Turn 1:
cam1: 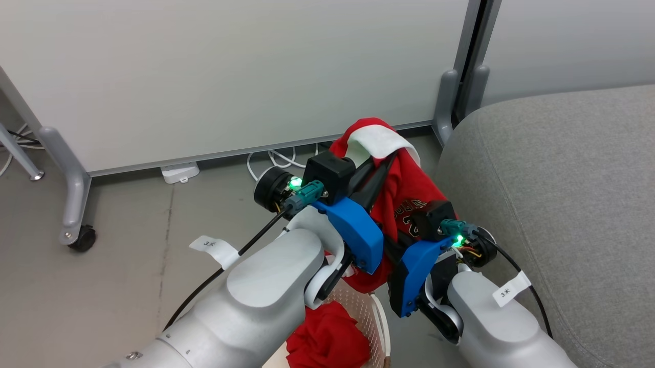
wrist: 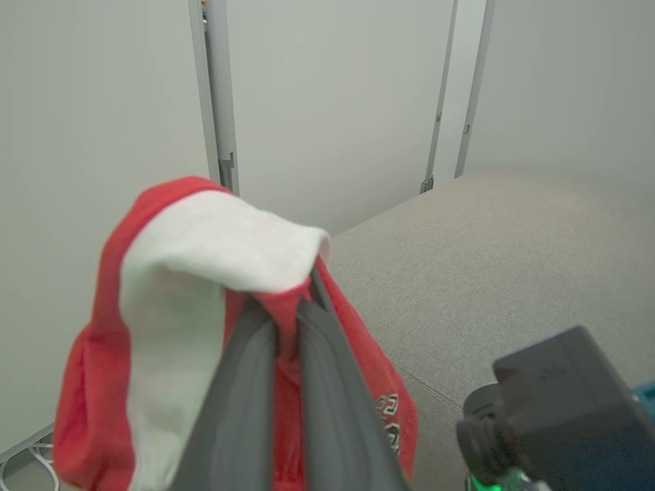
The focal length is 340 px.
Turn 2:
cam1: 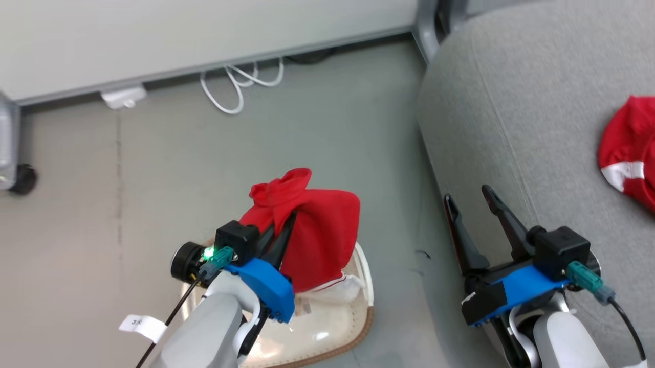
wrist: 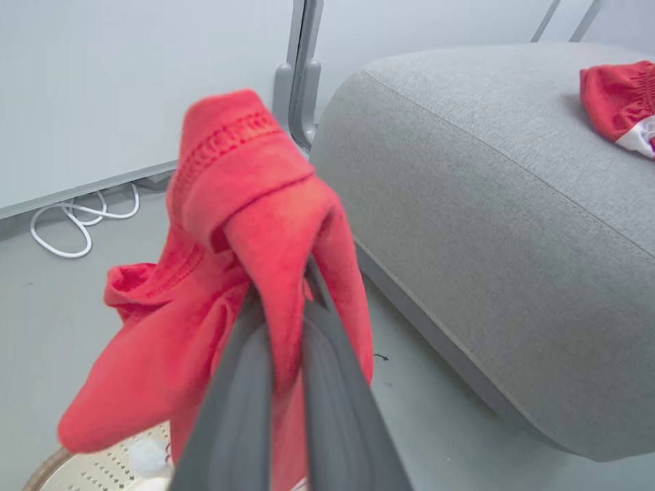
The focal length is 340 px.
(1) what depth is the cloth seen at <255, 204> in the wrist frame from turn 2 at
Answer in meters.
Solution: 0.069 m
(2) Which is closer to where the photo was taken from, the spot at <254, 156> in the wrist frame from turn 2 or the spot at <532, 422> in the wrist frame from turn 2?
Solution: The spot at <254, 156> in the wrist frame from turn 2
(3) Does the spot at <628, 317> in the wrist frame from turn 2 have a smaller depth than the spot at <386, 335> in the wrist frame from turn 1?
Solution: Yep
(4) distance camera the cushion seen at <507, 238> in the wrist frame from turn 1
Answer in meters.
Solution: 0.657 m
